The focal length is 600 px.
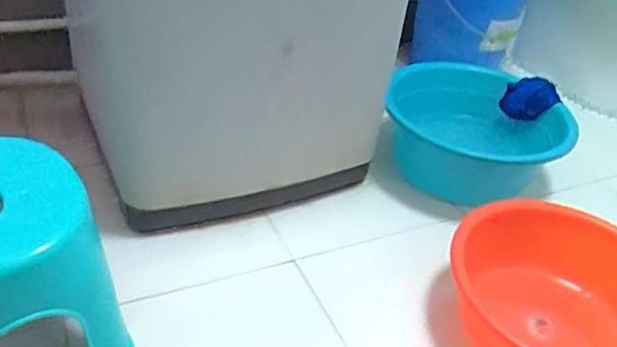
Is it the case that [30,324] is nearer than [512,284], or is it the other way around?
[30,324]

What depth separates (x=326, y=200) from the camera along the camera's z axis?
131.2cm

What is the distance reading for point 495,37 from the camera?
68.07 inches

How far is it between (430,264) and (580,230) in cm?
28.2

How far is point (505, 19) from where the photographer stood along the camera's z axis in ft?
5.905

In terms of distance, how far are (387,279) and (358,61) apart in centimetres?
42.2

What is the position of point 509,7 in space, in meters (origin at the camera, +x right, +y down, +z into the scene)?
(0.598, -0.493, 1.787)

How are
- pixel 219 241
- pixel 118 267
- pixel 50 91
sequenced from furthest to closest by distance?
1. pixel 50 91
2. pixel 219 241
3. pixel 118 267

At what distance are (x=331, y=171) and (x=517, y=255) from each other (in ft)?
1.328

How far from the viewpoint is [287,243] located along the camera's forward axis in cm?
118.4

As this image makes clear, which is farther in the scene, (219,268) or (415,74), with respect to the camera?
(415,74)

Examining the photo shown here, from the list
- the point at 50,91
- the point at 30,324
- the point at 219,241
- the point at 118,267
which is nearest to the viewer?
the point at 30,324

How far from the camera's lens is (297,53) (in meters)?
1.057

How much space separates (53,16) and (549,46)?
4.705 feet

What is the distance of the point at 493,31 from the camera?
1697 mm

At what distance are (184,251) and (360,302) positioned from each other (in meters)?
0.343

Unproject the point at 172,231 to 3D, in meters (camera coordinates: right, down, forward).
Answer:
(-0.268, 0.115, 1.181)

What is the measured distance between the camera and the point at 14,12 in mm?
1558

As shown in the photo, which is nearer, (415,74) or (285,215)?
(285,215)

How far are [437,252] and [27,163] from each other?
771 millimetres

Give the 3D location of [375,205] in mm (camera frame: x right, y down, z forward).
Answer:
(147, 70, 1311)

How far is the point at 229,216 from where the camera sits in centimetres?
122.0

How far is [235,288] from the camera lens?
1.080 meters
